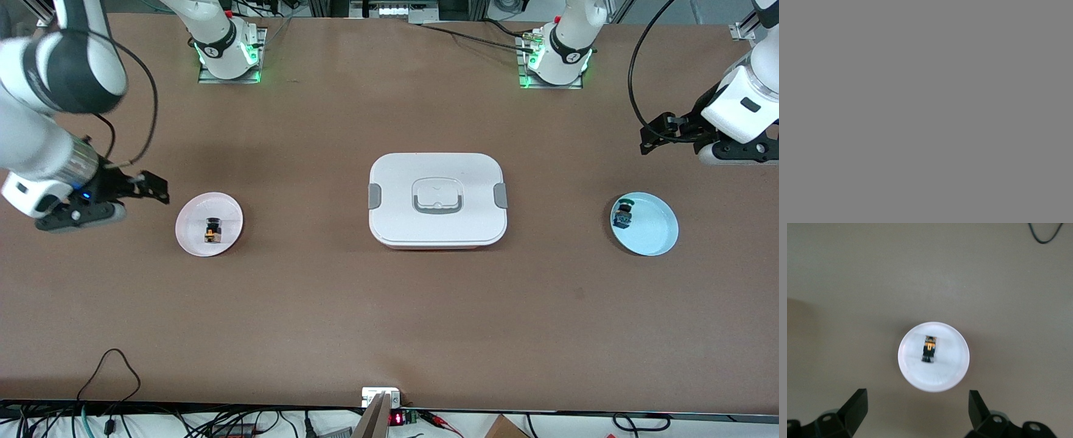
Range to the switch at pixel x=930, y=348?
~447 millimeters

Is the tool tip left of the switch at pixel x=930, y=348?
yes

